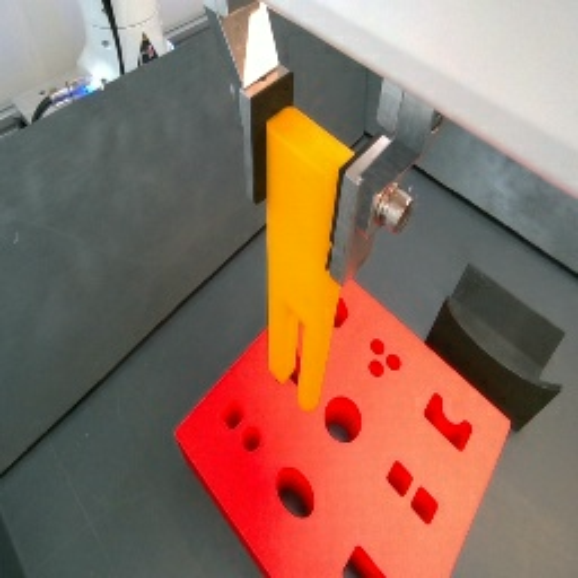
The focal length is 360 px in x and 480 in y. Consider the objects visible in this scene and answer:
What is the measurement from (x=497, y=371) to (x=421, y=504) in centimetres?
13.9

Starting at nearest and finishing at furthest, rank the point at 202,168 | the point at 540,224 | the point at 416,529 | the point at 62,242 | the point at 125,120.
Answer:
the point at 416,529
the point at 62,242
the point at 125,120
the point at 202,168
the point at 540,224

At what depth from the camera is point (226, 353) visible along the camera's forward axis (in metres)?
0.426

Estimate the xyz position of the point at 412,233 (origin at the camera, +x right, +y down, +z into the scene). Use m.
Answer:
(0.196, -0.065, 0.532)

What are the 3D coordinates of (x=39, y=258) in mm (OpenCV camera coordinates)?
(-249, -25, 360)

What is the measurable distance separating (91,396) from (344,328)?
289mm

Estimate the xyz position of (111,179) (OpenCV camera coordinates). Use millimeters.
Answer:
(-193, -95, 399)

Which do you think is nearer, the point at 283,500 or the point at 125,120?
the point at 283,500

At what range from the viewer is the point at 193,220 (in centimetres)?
45.6

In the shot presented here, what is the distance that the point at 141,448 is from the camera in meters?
0.369

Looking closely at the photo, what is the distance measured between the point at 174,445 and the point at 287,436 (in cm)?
12.8

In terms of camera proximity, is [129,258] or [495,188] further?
[495,188]

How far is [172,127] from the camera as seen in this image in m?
0.440

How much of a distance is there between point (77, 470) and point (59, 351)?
0.095 metres

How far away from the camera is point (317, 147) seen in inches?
5.22

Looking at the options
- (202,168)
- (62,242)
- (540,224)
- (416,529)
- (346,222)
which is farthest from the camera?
(540,224)

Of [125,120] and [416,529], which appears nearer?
[416,529]

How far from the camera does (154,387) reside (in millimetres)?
403

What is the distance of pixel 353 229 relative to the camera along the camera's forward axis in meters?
0.119

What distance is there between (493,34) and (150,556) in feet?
1.232

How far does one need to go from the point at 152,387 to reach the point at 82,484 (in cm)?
9.7

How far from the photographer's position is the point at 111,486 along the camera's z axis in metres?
0.351

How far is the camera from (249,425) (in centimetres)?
33.4
